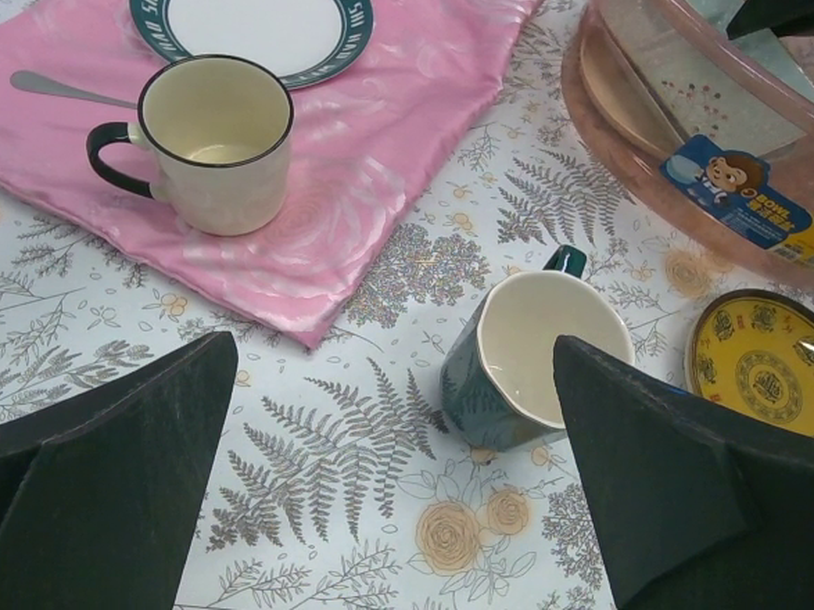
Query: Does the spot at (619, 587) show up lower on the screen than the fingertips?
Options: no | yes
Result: yes
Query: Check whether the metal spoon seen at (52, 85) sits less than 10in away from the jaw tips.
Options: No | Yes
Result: No
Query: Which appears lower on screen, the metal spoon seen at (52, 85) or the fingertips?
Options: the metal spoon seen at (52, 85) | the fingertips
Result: the fingertips
